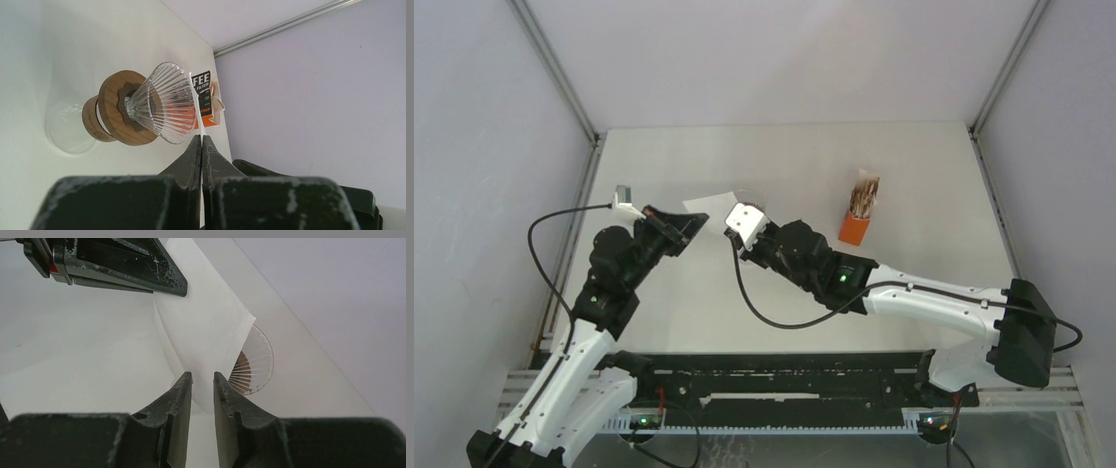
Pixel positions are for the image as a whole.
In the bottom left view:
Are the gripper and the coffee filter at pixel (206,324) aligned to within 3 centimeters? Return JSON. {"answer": true}
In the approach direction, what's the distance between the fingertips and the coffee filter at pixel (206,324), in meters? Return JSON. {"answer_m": 0.042}
